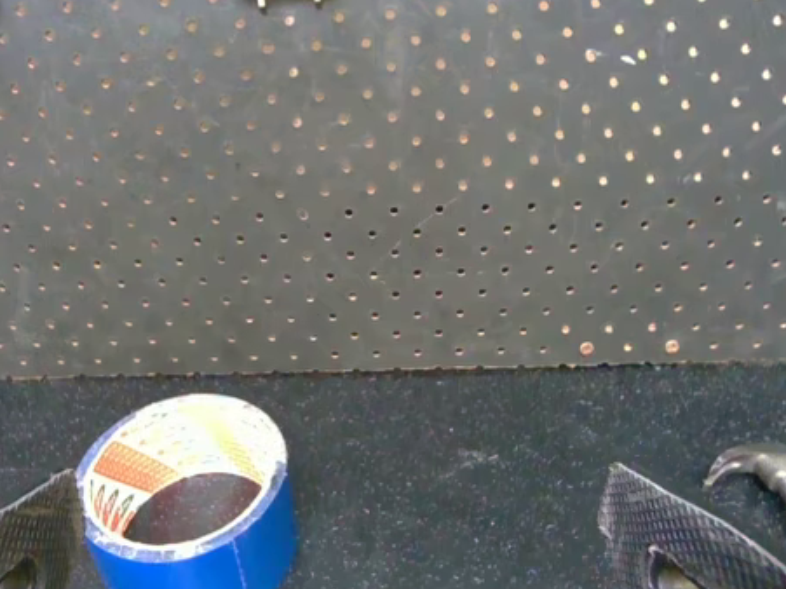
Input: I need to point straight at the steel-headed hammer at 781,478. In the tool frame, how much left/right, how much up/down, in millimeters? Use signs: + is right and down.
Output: [201, 123]
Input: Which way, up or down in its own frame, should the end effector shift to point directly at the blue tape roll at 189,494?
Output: down
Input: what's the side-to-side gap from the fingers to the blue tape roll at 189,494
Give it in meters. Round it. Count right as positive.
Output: -0.08
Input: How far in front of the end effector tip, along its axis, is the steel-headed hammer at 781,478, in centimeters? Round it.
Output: 12
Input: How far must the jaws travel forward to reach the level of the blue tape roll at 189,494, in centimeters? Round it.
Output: 14
